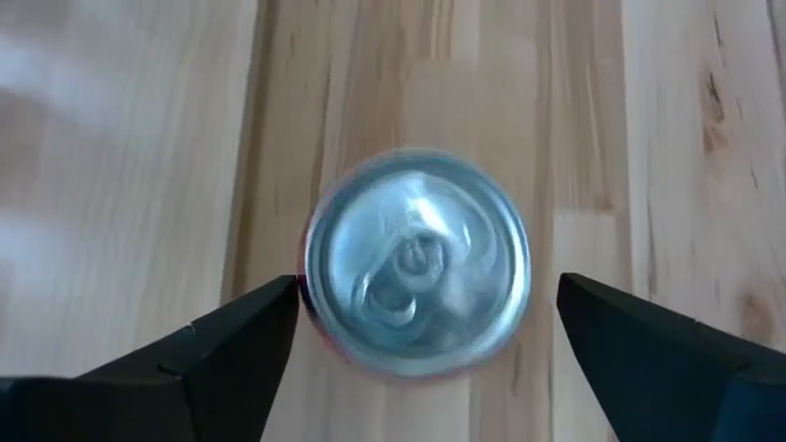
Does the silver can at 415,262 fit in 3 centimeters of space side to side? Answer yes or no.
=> No.
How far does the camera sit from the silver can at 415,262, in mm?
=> ~102 millimeters.
